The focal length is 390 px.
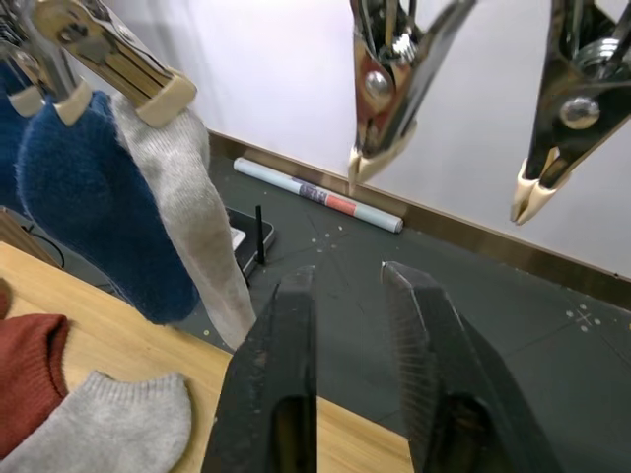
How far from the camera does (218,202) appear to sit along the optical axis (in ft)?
0.506

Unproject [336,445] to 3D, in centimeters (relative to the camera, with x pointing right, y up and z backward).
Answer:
(1.2, -13.2, -23.9)

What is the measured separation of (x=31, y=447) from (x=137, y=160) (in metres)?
0.208

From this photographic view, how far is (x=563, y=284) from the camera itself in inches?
41.77

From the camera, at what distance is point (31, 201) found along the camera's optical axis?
163 millimetres

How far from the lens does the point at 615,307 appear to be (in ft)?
3.295

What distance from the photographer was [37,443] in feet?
0.762

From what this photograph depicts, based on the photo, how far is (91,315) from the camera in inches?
11.67

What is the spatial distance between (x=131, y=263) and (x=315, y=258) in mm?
926

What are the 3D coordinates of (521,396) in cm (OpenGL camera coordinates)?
(3.4, -2.7, -6.3)

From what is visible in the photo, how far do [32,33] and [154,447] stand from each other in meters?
0.222

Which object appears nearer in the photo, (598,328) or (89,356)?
(89,356)

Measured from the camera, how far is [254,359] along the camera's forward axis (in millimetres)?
66

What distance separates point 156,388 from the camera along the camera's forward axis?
24.9cm

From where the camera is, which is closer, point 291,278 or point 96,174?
point 291,278

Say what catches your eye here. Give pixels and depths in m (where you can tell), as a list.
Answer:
- clips (389, 74)
- table (118, 344): 0.281 m

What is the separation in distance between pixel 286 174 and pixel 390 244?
0.440 metres

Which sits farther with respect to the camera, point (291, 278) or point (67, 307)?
point (67, 307)
